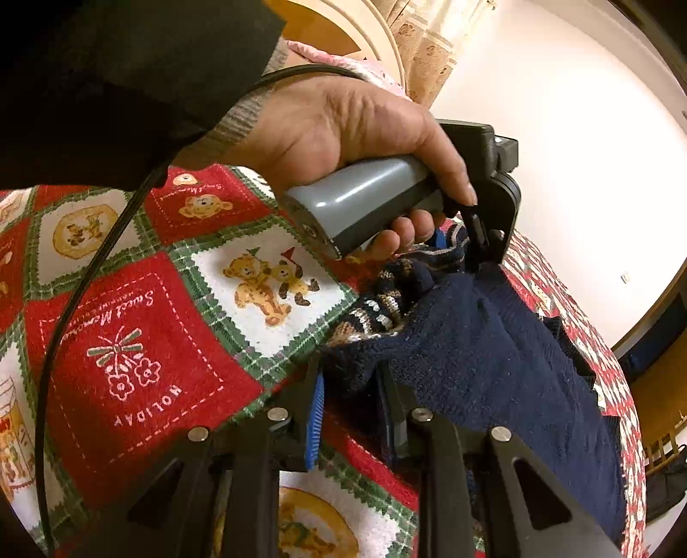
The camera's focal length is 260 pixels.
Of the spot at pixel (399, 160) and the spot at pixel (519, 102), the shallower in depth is the spot at pixel (399, 160).
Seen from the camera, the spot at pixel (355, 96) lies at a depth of 8.9 cm.
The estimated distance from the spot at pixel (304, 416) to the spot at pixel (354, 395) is 3.6 cm.
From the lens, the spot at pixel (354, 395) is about 10.9 cm away.
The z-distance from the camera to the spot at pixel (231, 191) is 19.0 cm.
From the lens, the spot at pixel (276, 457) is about 6.4 cm away.
